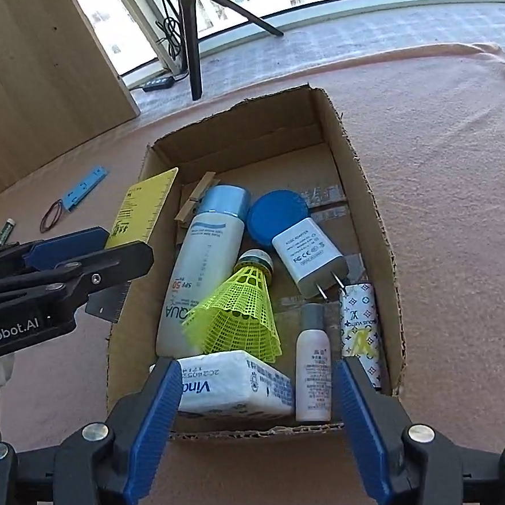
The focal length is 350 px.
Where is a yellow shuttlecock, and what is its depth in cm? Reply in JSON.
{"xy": [241, 311], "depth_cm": 19.5}
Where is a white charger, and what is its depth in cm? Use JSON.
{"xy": [310, 251], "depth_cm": 23.1}
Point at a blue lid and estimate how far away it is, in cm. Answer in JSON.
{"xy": [276, 216], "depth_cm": 26.9}
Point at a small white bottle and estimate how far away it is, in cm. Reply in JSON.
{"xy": [313, 363], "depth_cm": 19.6}
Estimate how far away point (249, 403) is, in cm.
14.8
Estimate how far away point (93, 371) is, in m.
0.29
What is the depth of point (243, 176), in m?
0.33
